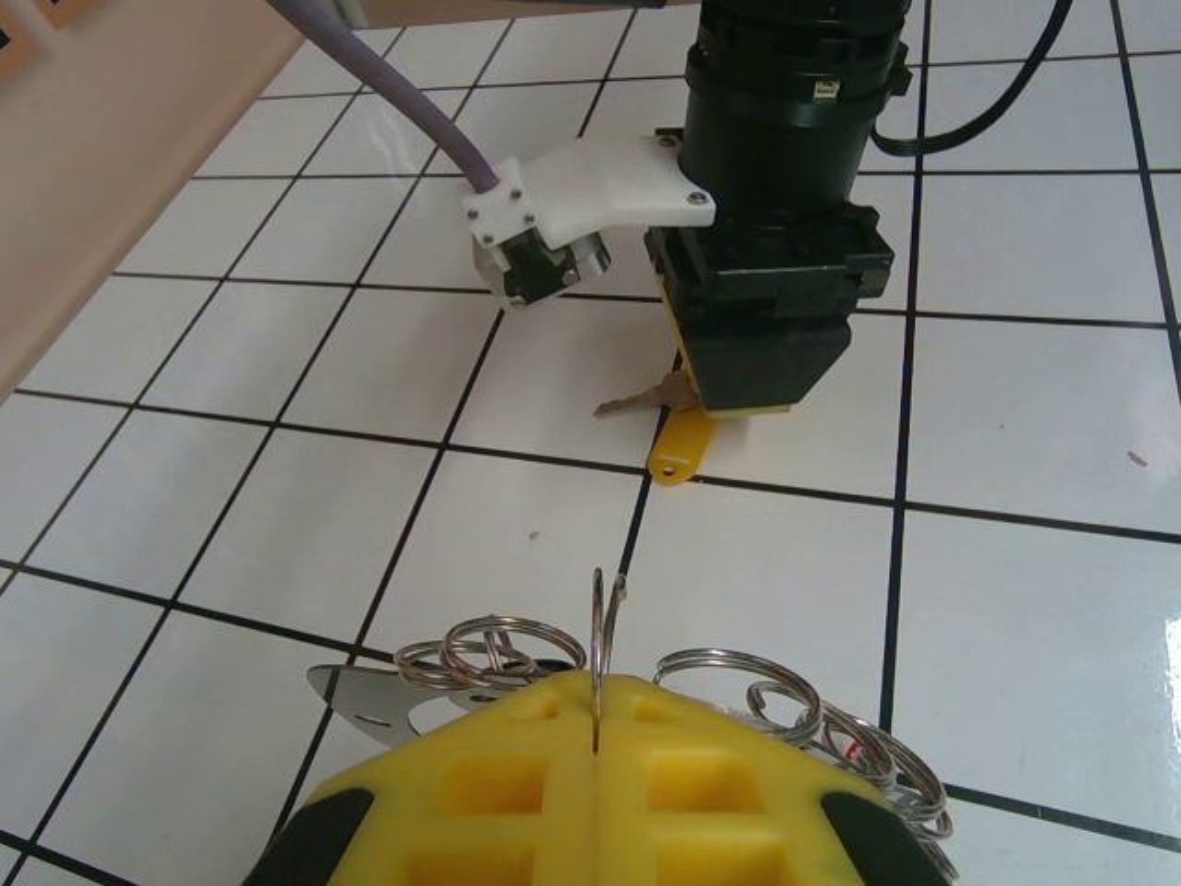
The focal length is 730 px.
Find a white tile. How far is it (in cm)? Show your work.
Position in the image: (137, 521)
Edges: (99, 580), (193, 420)
Apparent size = √((193 − 99)² + (580 − 420)²) = 186 px
Physical size ≈ 9.2 cm
Distance from the camera = focal length × physical size / apparent size = 730 × 9.2 / 186 = 36.1 cm
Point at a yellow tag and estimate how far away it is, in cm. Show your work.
Position in the image: (687, 434)
Edges: (659, 435), (702, 457)
Apparent size = √((702 − 659)² + (457 − 435)²) = 48 px
Physical size ≈ 2.1 cm
Distance from the camera = focal length × physical size / apparent size = 730 × 2.1 / 48 = 31.9 cm
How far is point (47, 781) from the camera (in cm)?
29.2
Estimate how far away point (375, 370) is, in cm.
38.3
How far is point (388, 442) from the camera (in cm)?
35.4
